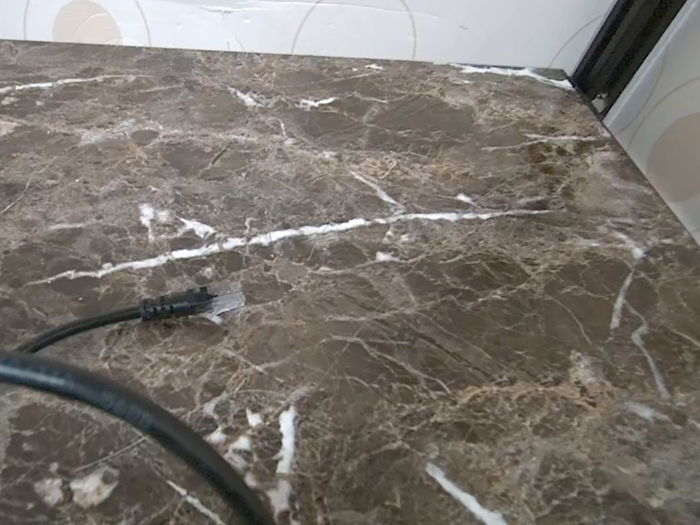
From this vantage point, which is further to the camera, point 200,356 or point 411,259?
point 411,259

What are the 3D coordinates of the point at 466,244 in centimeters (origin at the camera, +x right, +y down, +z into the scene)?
(5.6, -0.7, 27.0)

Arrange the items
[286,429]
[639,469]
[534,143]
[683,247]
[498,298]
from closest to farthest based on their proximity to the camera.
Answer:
[286,429]
[639,469]
[498,298]
[683,247]
[534,143]

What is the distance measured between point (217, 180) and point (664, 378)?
8.90 inches

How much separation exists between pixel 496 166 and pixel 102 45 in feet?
0.93

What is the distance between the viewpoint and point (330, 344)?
0.680ft

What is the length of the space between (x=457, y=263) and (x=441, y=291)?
0.02 meters

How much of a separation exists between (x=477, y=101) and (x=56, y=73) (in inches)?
11.54

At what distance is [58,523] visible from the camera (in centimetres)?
13.1

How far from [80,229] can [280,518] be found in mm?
161

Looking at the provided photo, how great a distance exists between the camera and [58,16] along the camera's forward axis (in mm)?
353

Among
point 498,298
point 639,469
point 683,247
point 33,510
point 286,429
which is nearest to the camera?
point 33,510

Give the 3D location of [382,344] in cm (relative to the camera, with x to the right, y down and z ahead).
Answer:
(1.2, 3.4, 21.5)

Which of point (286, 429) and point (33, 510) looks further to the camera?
point (286, 429)

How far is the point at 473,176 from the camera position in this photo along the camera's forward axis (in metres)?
0.31

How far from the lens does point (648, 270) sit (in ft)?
0.94

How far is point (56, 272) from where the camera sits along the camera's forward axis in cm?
19.5

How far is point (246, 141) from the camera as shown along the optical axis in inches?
11.44

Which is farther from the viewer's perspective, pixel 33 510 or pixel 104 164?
pixel 104 164

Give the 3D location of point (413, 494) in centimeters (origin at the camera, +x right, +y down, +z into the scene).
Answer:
(2.1, 7.9, 17.4)

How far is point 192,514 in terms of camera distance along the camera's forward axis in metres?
0.15

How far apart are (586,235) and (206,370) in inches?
8.60

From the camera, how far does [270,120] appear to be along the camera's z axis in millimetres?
310
